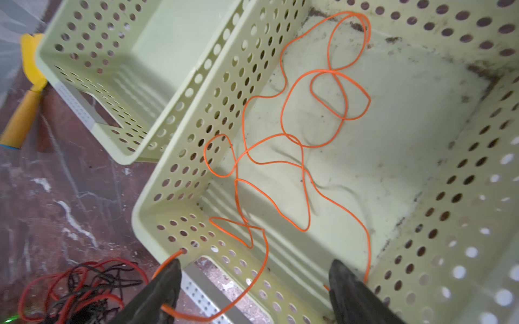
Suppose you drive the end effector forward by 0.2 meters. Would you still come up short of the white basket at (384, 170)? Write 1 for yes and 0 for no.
0
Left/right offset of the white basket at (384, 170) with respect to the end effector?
right by 0.131 meters
